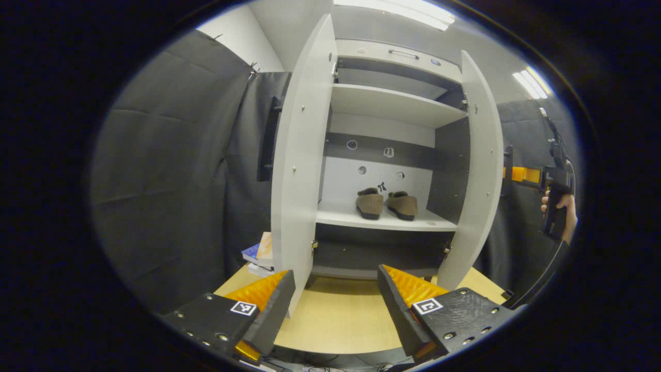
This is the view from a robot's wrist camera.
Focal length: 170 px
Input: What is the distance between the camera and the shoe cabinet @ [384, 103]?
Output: 19.8 inches
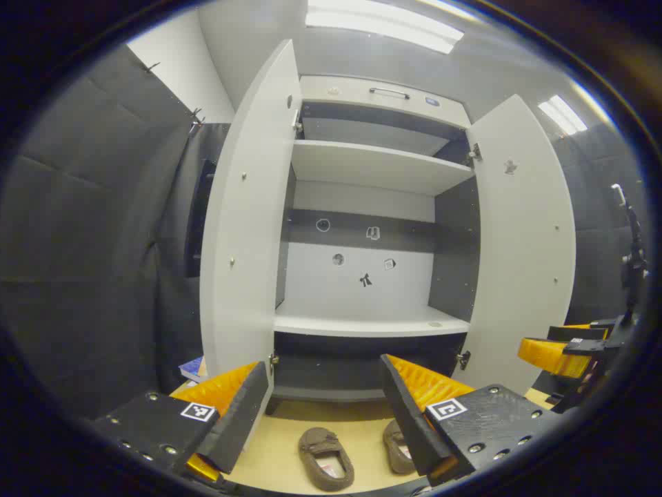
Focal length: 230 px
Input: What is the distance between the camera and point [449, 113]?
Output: 19.1 inches
